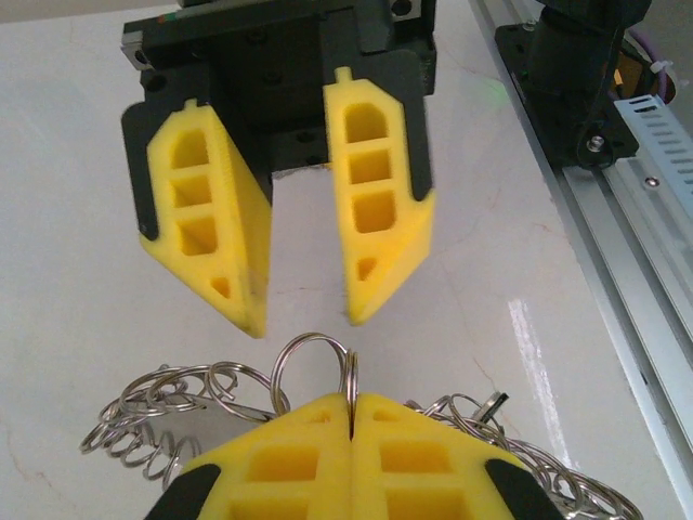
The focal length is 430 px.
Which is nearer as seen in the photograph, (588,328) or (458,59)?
(588,328)

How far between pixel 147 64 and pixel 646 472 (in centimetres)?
29.5

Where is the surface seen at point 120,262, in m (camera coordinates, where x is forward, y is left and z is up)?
(0.327, 0.175, -0.003)

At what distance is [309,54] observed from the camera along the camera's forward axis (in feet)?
0.415

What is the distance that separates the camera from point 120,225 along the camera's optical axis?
1.140 feet

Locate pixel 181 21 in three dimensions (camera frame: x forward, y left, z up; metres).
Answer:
(0.118, 0.047, 0.067)

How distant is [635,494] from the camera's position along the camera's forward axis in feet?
0.721

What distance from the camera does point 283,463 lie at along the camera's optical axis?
0.072 metres

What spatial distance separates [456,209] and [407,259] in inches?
9.08

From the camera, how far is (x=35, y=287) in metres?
0.321

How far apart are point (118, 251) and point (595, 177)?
384 millimetres

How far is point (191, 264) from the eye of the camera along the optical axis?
0.114 meters

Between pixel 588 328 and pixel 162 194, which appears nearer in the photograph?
pixel 162 194

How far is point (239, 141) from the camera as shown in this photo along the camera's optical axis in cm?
13.7

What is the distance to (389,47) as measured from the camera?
0.112 metres

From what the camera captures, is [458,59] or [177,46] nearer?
[177,46]

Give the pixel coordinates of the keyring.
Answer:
(314, 363)

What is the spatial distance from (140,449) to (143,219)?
19.1 centimetres
